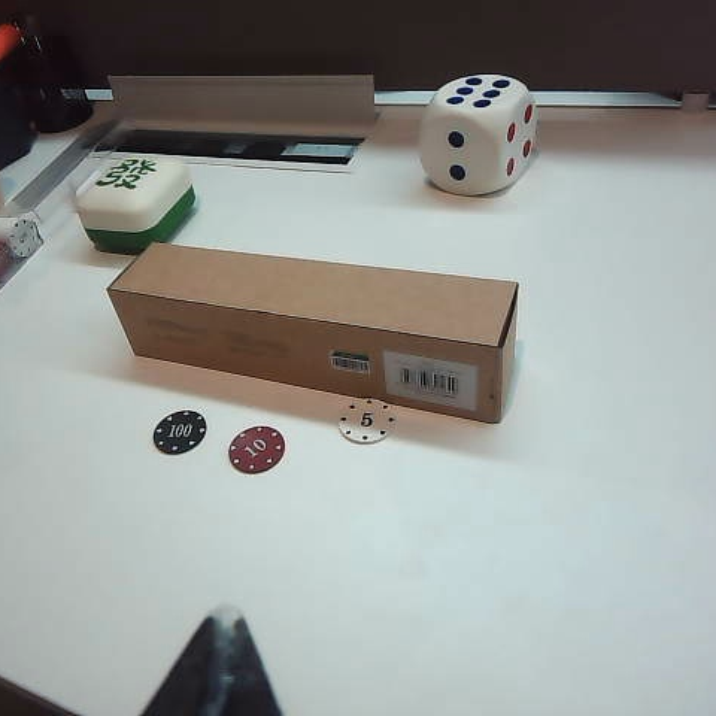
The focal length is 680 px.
Are the gripper fingertips closer than 22 cm to the brown cardboard box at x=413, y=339? Answer in JSON.
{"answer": false}
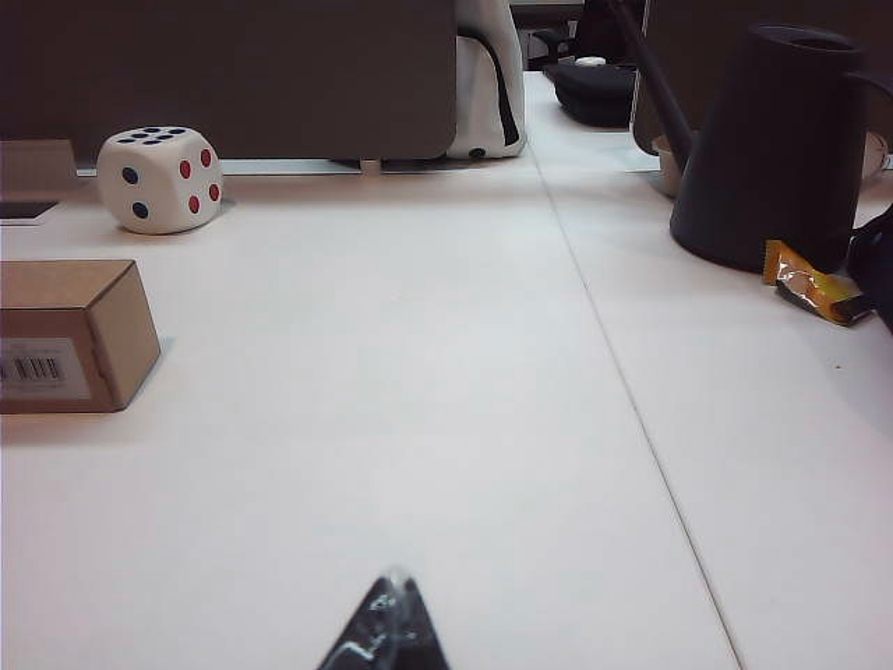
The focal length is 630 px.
Are the gripper fingertips closer than 19 cm to the brown cardboard box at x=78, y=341? Answer in JSON.
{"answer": false}
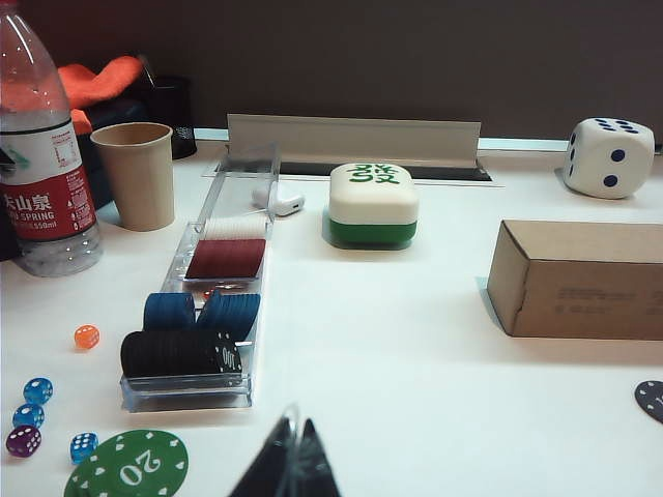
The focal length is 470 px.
Are the gripper fingertips closer than 53 cm to the brown cardboard box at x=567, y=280? Answer in JSON.
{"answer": true}
